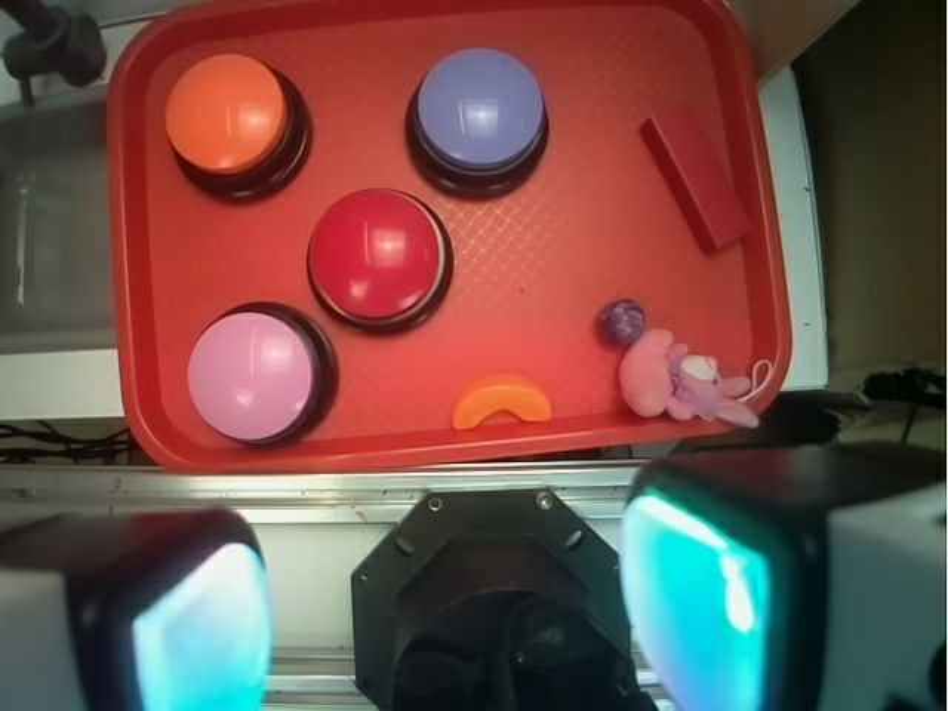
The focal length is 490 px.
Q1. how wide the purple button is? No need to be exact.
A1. 7 centimeters

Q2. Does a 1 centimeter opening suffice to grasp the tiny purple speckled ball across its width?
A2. no

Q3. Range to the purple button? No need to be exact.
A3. 27 centimeters

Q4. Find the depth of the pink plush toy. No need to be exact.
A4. 28 centimeters

